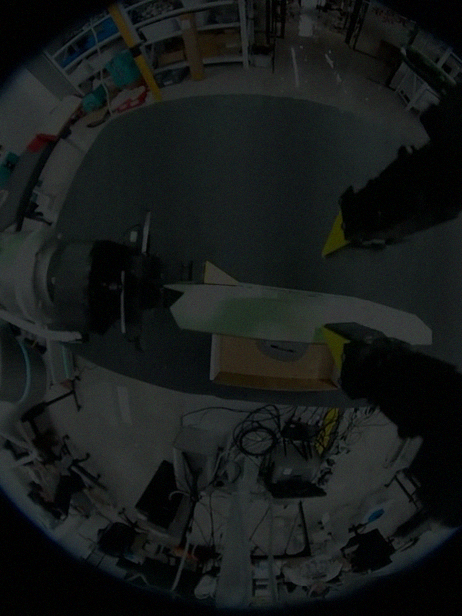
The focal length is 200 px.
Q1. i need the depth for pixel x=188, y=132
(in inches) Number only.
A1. 13

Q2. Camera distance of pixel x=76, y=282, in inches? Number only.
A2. 4

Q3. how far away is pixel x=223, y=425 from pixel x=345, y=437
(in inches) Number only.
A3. 33

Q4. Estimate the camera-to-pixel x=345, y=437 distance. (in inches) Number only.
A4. 40

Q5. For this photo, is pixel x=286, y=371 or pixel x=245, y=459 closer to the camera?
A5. pixel x=286, y=371

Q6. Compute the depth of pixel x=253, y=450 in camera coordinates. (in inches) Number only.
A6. 36

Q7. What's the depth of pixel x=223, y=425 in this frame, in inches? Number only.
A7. 37

